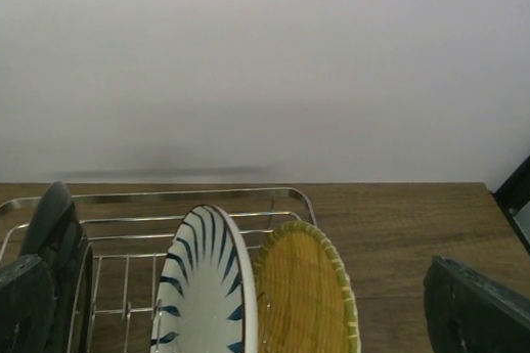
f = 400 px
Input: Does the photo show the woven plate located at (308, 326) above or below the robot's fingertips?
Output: below
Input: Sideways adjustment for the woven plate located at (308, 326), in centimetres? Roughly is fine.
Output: right: 6
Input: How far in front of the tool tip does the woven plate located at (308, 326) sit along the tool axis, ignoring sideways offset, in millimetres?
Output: 154
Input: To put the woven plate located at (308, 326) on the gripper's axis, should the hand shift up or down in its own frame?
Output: down
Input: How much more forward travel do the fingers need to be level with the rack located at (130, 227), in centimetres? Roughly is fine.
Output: 33
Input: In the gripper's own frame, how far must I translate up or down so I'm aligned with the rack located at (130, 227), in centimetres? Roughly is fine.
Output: down: 24
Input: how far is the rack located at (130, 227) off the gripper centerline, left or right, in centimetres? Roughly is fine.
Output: left: 13
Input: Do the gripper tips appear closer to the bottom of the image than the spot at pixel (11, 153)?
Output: yes
